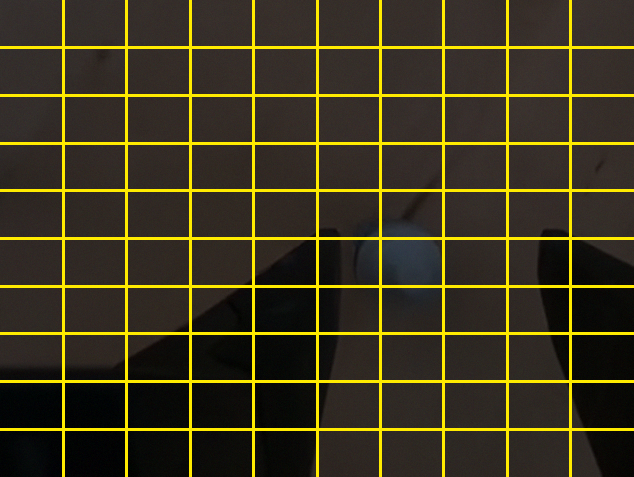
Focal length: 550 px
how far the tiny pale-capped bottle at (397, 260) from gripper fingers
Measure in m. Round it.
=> 0.01 meters away.
